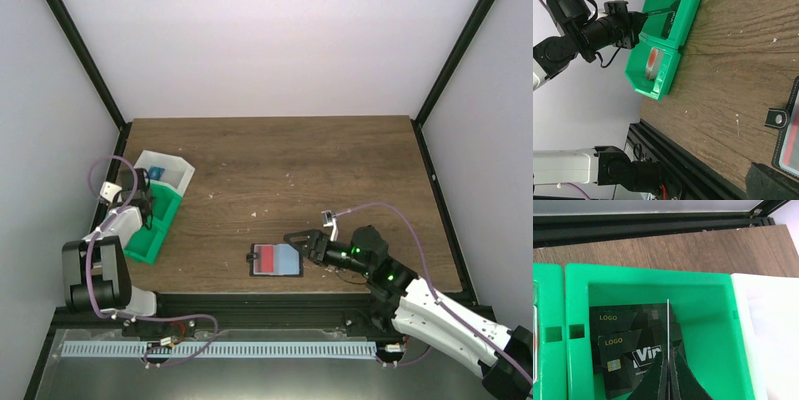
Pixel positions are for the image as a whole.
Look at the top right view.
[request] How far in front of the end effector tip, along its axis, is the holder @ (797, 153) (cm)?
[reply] 11.1 centimetres
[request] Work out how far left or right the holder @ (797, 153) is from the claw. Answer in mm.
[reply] 159 millimetres to the right
